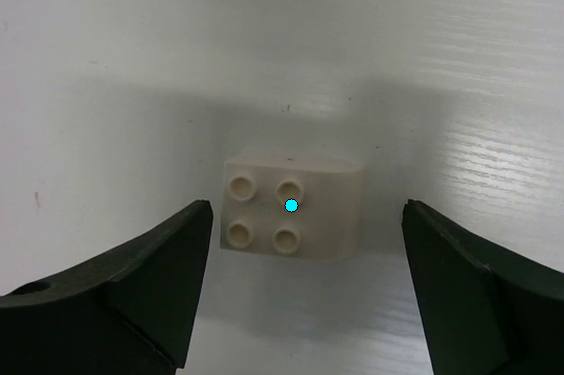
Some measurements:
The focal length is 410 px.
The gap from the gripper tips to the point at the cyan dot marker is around 1.7 cm.
